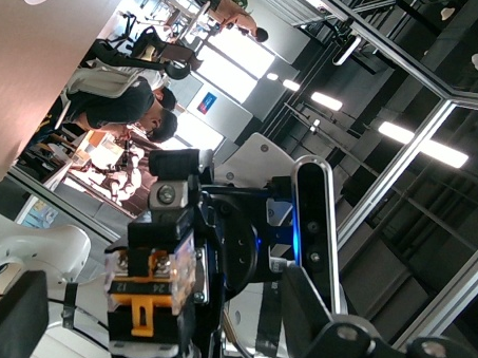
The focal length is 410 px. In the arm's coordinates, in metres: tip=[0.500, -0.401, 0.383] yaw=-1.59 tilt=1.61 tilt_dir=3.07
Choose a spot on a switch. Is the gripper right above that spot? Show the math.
Switch: pixel (159, 291)
Where the gripper would land: (167, 276)
Error right in the picture ≈ -0.007 m
Error up in the picture ≈ 0.001 m
Picture right, in the arm's axes = (cos(yaw), sin(yaw)) = (cos(-1.59), sin(-1.59)) = (-0.019, -1.000)
Picture up, in the arm's axes = (-sin(yaw), cos(yaw)) = (1.000, -0.019)
Move = error right * picture right + error up * picture up = -0.007 * (-0.019, -1.000) + 0.001 * (1.000, -0.019) = (0.001, 0.007) m
Goal = tip + move = (0.500, -0.401) + (0.001, 0.007) = (0.501, -0.394) m
Length of the move = sqrt(0.001^2 + 0.007^2) = 0.007 m
Lined up (within 0.02 m)? 0.007 < 0.02, so yes
